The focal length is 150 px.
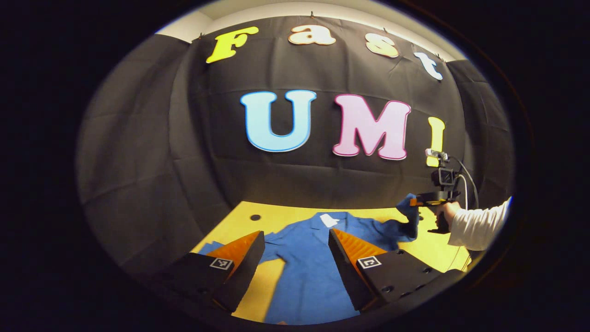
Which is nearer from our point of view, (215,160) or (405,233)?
(405,233)

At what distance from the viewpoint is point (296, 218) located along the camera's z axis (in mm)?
681

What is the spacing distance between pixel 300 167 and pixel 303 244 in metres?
0.386

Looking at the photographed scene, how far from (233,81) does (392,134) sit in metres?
0.800

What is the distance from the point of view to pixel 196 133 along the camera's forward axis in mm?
689

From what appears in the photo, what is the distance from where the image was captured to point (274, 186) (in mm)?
750

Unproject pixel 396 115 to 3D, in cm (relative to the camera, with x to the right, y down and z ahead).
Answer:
(45.2, -28.4, 50.4)

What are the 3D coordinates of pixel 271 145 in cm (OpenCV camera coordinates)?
(-10.7, -13.4, 65.0)

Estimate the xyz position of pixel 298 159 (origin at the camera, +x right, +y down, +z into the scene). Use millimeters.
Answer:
(14, -62, 670)

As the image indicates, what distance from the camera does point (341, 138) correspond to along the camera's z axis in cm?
60.2

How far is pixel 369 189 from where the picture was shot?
67.9 cm

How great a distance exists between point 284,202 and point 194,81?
0.976m

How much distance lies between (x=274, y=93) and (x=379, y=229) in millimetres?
809

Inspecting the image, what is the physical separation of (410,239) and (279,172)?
0.695m

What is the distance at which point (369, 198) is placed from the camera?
0.699 m

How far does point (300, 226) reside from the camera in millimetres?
627

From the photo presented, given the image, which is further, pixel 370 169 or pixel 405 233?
pixel 370 169

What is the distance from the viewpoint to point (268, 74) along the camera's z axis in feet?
1.718

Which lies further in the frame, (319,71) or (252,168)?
(252,168)

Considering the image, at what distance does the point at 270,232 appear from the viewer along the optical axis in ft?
1.885

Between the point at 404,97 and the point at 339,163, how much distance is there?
0.500m
